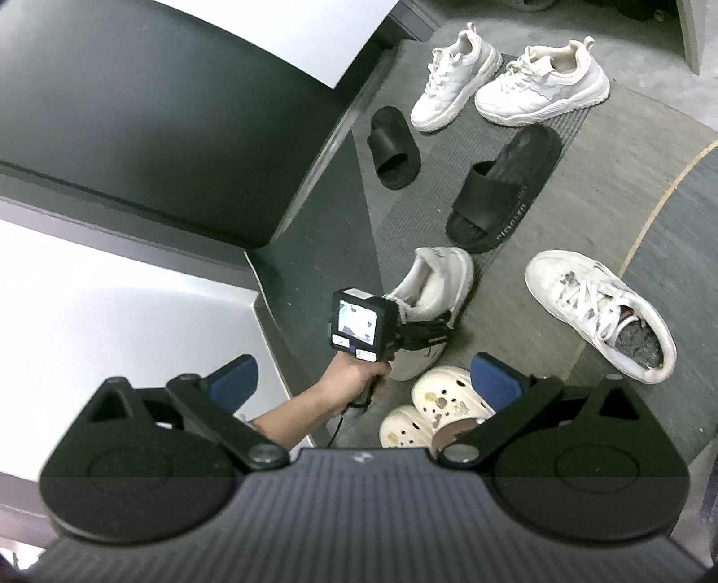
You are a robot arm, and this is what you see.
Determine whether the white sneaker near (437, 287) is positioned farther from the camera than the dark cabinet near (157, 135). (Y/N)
N
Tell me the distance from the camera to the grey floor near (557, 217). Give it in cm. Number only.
48.4
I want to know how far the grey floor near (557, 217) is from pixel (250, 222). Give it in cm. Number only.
96.8
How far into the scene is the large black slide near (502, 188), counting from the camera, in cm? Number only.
51.1
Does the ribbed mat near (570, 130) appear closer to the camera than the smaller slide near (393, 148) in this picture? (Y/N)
Y
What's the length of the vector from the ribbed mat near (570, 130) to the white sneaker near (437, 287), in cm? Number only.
38.8
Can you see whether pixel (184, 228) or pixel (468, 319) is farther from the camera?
pixel (184, 228)
